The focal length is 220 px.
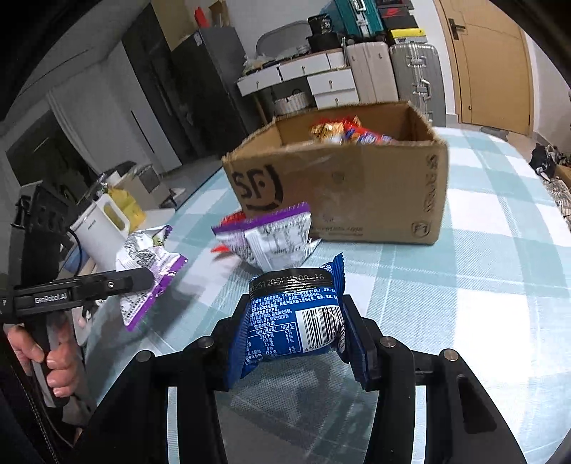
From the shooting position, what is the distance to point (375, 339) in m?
0.076

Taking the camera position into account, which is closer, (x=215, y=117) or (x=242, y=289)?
(x=242, y=289)

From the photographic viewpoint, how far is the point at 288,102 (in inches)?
65.17

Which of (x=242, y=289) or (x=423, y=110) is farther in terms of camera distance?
(x=423, y=110)

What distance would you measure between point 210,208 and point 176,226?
0.272ft

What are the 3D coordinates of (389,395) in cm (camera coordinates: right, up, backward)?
(2.8, -4.3, -4.9)

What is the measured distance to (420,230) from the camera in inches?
7.08

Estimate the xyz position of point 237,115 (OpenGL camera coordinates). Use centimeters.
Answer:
(-58.5, 138.3, -192.9)

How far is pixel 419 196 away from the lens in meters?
0.154

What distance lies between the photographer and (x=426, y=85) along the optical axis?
1071 mm

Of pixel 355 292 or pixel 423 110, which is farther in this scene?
pixel 423 110

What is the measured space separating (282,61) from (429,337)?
2.244 meters

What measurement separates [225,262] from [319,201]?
0.149 metres

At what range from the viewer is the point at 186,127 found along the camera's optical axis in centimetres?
236.2

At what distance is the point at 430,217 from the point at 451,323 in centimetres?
9.3

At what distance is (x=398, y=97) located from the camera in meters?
1.295

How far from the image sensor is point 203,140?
2.455 meters
